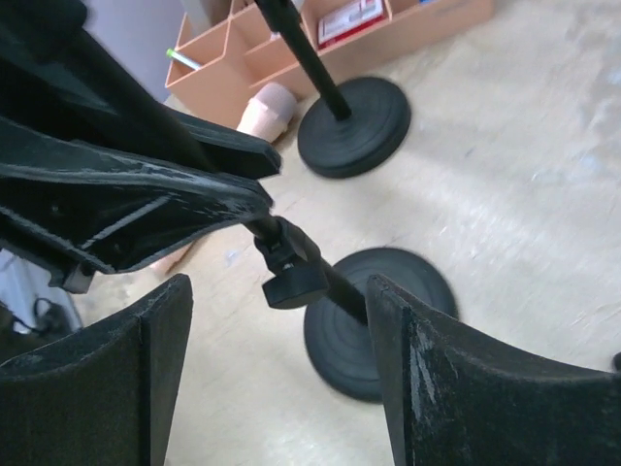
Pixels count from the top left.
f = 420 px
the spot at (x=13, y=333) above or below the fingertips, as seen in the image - below
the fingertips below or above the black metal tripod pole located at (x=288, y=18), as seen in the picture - below
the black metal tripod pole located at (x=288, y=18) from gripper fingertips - 24 centimetres
